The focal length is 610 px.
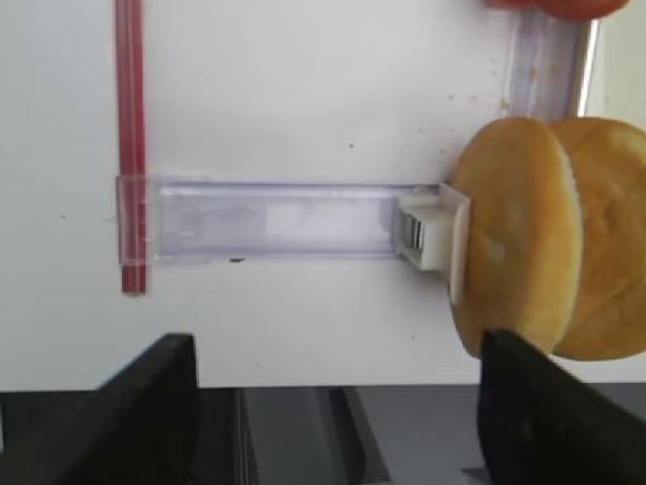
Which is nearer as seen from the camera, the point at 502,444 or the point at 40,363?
the point at 502,444

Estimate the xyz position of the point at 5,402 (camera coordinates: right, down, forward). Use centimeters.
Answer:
(-53.5, 27.0, 105.5)

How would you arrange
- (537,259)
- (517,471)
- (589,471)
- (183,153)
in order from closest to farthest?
(589,471) → (517,471) → (537,259) → (183,153)

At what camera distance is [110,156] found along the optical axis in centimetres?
25.8

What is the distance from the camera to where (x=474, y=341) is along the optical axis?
0.228 meters

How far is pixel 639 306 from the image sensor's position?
0.706ft

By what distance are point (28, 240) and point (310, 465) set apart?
1.619ft

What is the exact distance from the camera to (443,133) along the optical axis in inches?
10.67

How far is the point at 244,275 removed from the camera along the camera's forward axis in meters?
0.278

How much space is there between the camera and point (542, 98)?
0.271 meters

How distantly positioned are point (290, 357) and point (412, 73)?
0.466ft

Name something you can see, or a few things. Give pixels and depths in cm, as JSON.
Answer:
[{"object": "bun halves", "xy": [571, 253], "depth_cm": 18.4}]

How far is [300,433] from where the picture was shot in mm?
710

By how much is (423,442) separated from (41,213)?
424 mm

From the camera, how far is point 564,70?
0.269m

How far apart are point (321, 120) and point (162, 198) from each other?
0.251ft

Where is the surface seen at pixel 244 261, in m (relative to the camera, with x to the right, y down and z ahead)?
(-0.035, 0.009, 0.277)

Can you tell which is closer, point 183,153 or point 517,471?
point 517,471
